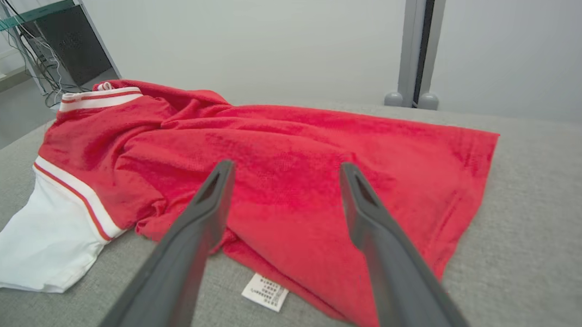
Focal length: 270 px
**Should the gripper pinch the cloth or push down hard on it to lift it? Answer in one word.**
Pinch

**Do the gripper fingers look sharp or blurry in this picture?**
They look blurry.

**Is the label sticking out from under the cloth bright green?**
No, the label is white.

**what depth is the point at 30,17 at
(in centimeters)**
143

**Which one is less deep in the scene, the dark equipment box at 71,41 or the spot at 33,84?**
dark equipment box at 71,41

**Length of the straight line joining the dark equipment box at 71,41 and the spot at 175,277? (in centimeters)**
233

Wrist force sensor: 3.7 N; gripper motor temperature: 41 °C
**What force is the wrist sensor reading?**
It reads 3.7 N.

